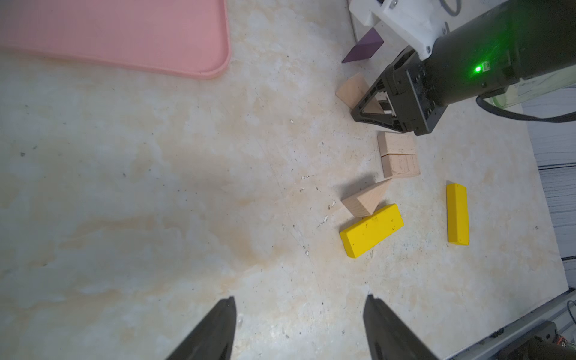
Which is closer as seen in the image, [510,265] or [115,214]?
[115,214]

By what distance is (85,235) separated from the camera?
148mm

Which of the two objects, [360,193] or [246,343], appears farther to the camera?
[360,193]

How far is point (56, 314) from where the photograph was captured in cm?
13.6

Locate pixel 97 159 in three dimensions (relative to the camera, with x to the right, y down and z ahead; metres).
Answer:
(-0.153, -0.020, 0.159)

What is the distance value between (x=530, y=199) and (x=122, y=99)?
756mm

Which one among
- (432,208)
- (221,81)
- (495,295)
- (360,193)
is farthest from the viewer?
(495,295)

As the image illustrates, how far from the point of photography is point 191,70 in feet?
0.646

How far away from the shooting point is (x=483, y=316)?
0.319 m

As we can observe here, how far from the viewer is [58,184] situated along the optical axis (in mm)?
147

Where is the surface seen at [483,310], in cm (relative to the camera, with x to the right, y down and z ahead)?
(30.7, 18.7, 32.1)

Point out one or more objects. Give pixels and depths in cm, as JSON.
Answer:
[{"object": "purple wedge", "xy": [363, 49], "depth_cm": 28.5}, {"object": "pale-wood wedge", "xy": [353, 90], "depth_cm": 25.5}]

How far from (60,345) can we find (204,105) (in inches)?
7.79

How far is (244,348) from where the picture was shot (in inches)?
6.97

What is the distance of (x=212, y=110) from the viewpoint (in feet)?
0.659

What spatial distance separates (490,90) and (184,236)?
280 millimetres

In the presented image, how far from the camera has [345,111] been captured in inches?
10.74

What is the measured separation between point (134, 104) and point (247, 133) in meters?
0.098
